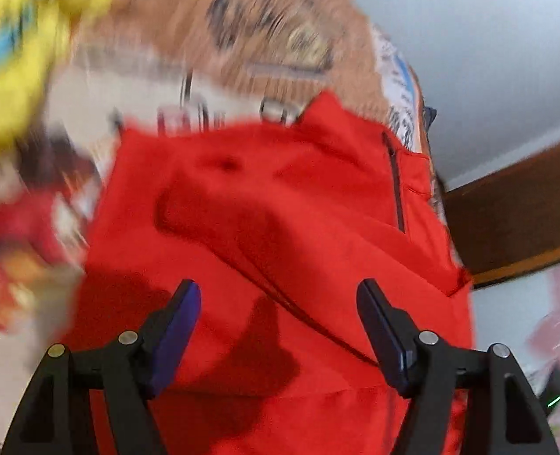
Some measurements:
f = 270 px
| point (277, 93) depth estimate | 30.0 cm |
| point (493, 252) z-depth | 146.2 cm |
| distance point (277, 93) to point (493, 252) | 193.9 cm |
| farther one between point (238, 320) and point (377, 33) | Point (377, 33) |
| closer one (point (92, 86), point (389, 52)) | Point (92, 86) |
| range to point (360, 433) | 15.5 cm |
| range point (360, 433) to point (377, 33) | 65.1 cm |
